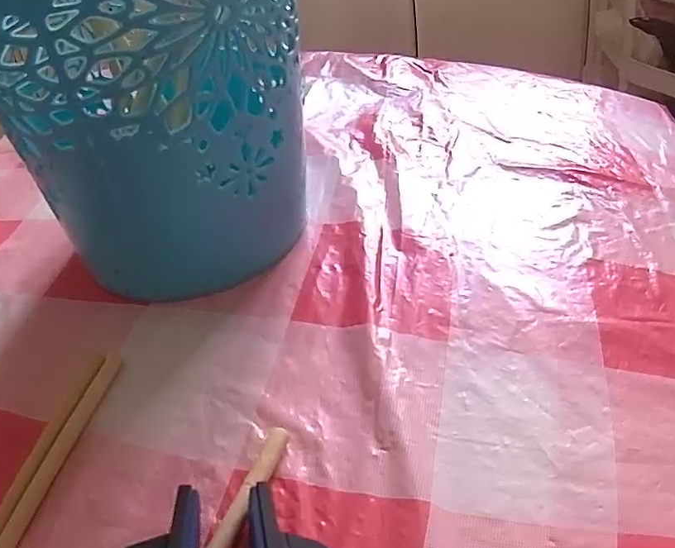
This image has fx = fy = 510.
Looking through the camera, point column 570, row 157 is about 9.8 inches away.
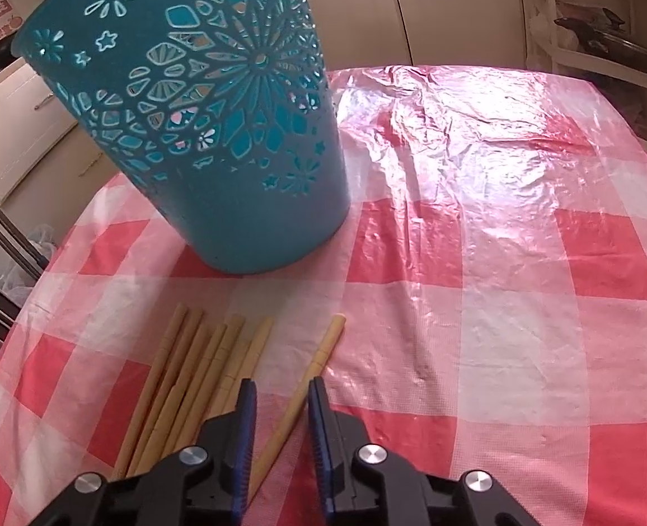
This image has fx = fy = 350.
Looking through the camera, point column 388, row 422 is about 4.4 inches away.
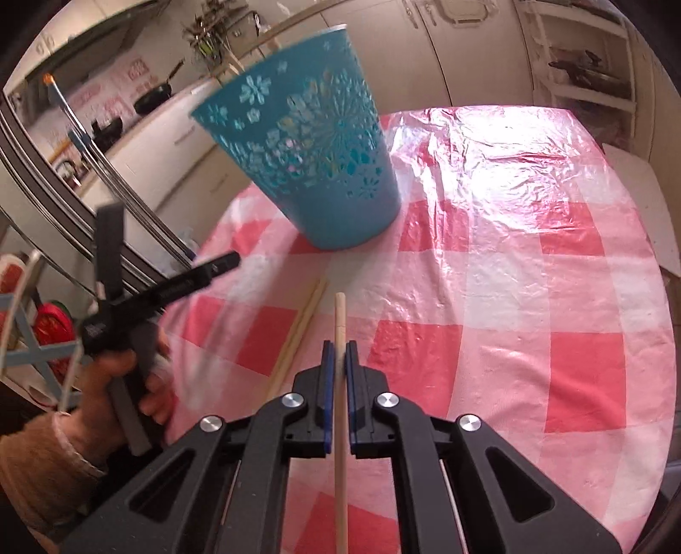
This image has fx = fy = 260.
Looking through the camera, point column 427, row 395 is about 4.9 inches away.
